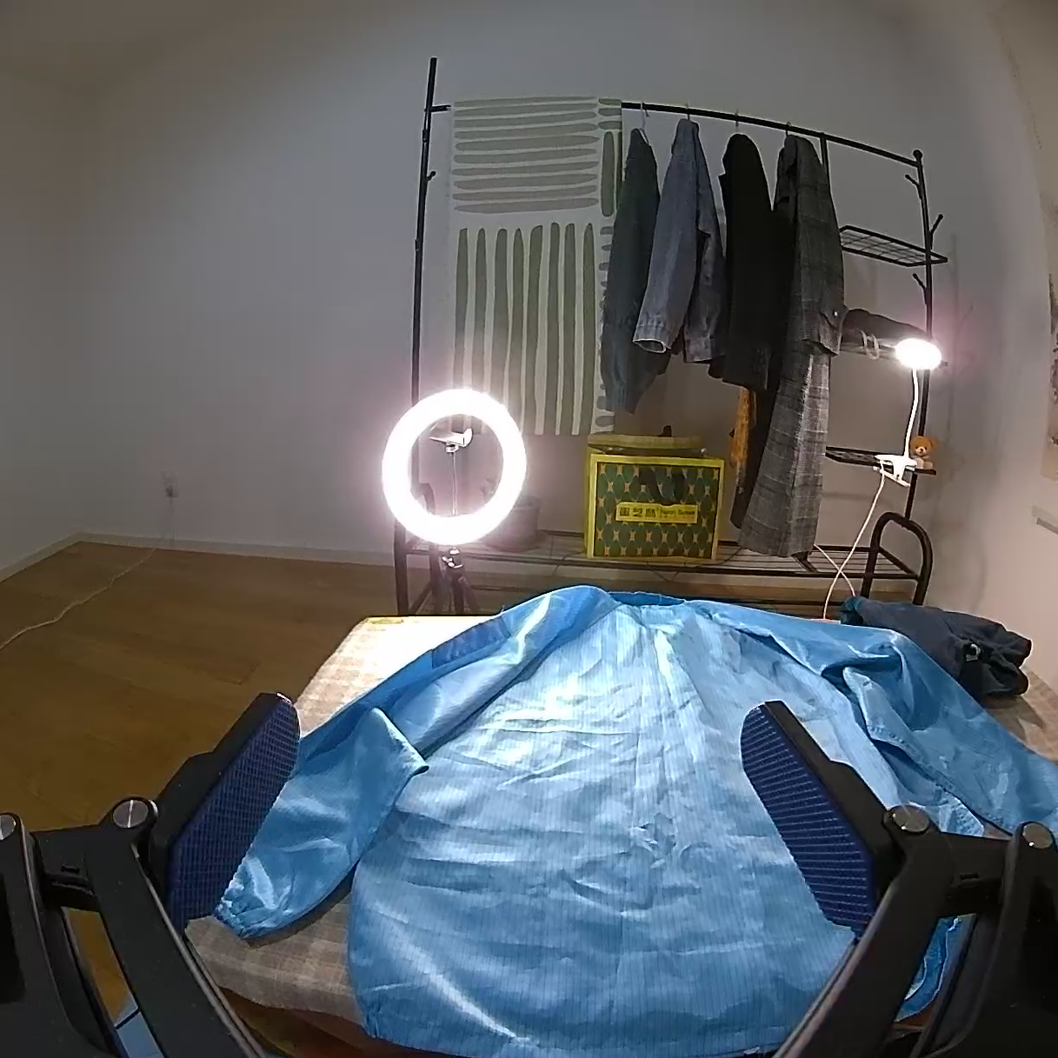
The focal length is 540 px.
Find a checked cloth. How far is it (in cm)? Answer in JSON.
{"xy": [340, 670], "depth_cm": 74.8}
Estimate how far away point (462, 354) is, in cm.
129.5
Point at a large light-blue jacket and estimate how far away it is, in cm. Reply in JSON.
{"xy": [601, 801], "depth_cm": 48.3}
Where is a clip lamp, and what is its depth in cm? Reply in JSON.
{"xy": [915, 355], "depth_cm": 91.8}
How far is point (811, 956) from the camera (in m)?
0.278
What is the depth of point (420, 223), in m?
1.219
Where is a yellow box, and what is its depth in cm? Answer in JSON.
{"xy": [655, 509], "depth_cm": 129.1}
